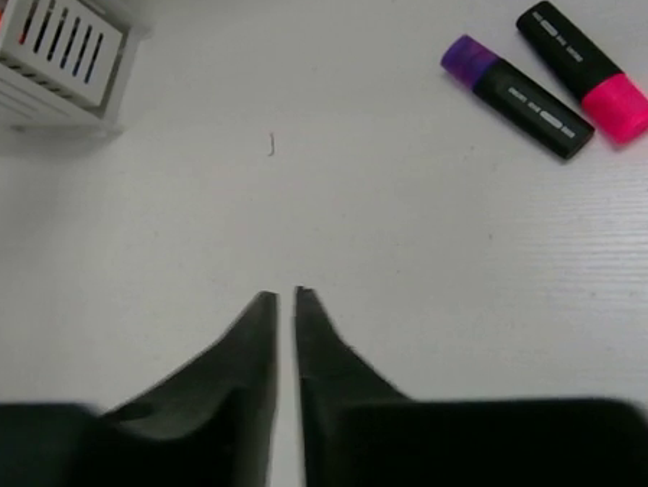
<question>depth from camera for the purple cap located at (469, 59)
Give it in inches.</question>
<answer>14.0 in</answer>
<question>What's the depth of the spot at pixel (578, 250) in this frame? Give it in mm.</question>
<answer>317 mm</answer>
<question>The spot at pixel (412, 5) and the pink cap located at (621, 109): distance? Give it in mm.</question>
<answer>170 mm</answer>
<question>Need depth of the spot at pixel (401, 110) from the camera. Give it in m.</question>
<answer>0.390 m</answer>
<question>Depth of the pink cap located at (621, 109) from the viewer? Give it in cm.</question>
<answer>30.8 cm</answer>
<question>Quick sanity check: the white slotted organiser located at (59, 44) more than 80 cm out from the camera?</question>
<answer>No</answer>
